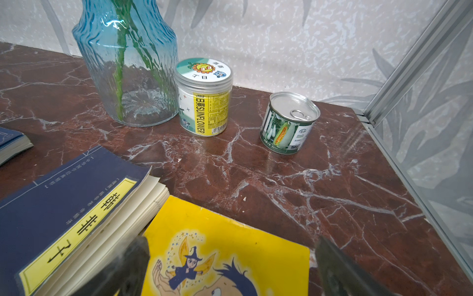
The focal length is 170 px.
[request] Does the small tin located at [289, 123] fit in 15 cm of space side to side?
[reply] Yes
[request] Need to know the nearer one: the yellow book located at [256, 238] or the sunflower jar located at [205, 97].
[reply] The yellow book is closest.
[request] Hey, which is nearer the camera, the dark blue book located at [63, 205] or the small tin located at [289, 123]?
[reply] The dark blue book, I think.
